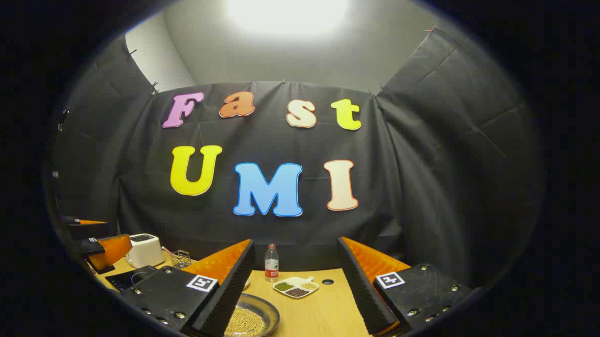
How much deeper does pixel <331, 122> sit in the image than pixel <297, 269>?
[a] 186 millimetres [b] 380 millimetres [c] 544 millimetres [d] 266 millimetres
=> [d] 266 millimetres
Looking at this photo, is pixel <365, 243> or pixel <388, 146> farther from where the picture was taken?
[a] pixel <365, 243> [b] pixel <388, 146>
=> [b] pixel <388, 146>
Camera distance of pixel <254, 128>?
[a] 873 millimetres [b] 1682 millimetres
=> [a] 873 millimetres
